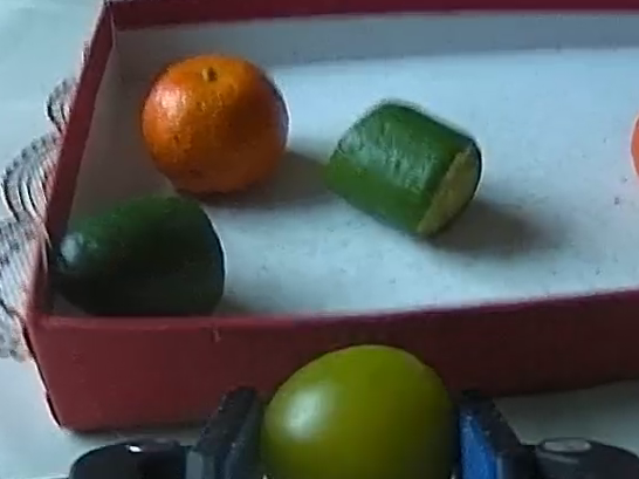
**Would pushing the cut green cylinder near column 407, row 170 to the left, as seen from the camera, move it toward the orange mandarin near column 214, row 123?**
yes

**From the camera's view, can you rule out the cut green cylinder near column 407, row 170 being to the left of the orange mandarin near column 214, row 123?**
yes

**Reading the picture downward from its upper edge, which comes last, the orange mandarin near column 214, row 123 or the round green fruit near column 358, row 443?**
the round green fruit

